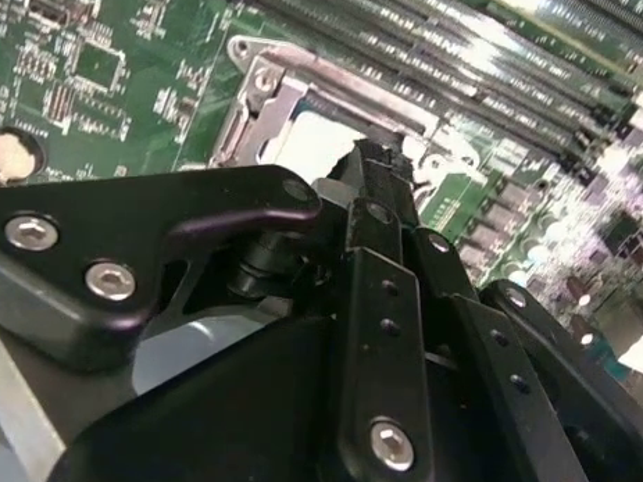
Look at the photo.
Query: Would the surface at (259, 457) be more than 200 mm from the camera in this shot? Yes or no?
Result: no
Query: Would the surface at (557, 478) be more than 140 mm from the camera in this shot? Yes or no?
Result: no
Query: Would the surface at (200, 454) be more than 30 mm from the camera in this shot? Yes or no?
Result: yes
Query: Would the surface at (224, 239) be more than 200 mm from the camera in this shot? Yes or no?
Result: no
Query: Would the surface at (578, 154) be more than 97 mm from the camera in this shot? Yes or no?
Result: yes
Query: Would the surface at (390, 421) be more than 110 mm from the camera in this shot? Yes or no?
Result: no
